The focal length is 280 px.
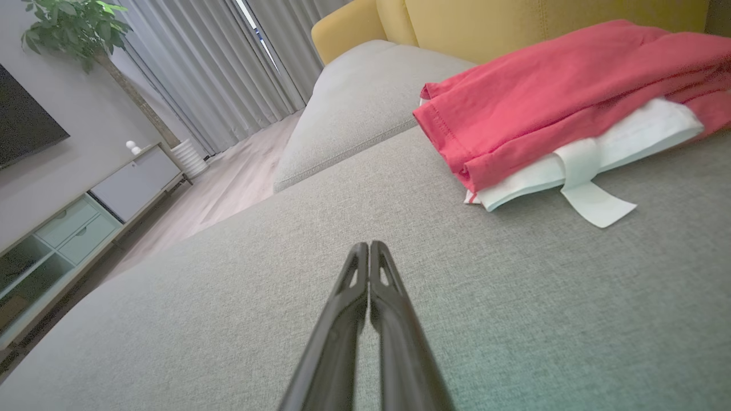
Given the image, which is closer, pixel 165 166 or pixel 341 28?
pixel 341 28

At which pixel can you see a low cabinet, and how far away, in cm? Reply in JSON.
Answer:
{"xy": [86, 216], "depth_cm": 183.0}

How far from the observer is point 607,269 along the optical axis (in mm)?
139

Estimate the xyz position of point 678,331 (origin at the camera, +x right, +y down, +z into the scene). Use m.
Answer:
(0.131, 0.043, 0.110)

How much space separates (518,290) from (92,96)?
375.0 cm

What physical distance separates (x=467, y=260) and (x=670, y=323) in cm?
9.4

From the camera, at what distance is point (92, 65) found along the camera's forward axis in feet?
8.352

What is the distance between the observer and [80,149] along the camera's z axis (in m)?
2.241

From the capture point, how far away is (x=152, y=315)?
0.298 meters

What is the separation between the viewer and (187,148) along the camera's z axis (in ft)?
10.004

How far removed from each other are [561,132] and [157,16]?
427.1cm

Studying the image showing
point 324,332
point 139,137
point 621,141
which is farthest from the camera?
point 139,137

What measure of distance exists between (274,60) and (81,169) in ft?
7.203

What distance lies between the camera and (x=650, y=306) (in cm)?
12.1

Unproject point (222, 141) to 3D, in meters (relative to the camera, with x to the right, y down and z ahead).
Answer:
(-1.910, -1.151, 3.725)

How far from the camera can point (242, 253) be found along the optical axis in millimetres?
308

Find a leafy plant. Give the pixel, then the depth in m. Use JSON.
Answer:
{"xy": [73, 28], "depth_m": 2.198}

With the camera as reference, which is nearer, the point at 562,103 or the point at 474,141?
the point at 562,103

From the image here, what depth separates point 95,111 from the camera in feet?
8.119
